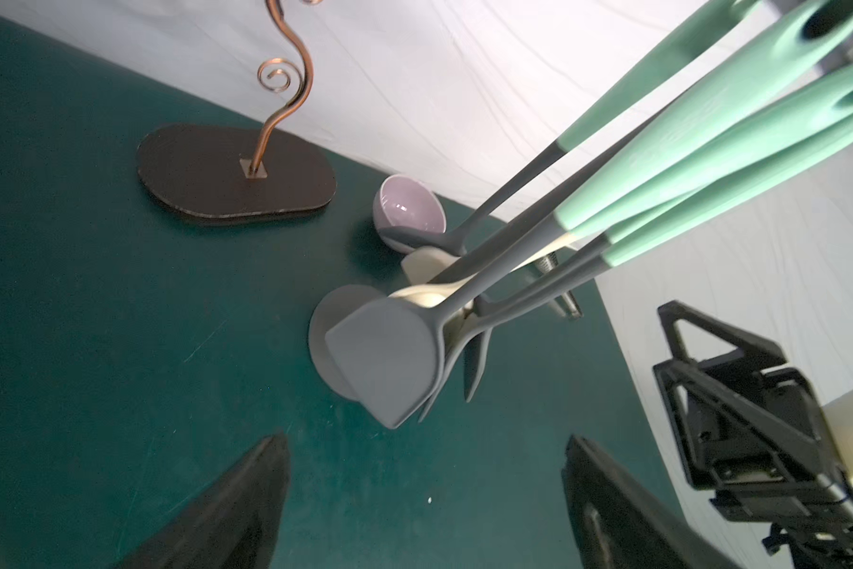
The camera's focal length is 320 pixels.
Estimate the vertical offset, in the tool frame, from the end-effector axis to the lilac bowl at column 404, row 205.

down: 0.046 m

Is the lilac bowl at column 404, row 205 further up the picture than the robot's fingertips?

yep

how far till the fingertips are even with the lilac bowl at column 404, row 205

about 0.431 m

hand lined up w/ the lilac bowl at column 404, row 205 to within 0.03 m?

nope

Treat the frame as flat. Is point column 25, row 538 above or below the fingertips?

below

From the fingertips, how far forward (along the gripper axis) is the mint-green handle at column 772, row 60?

about 0.055 m

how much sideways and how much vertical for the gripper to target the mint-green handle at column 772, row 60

right: 0.108 m and up: 0.099 m

